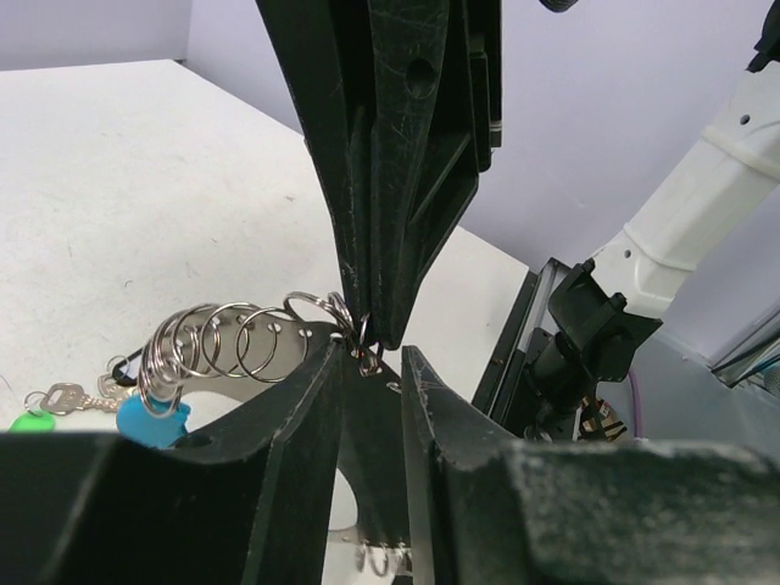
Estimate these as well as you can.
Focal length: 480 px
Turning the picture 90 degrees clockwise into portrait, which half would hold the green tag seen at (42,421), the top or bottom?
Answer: Top.
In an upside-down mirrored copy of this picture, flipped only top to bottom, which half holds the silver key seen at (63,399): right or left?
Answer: Left.
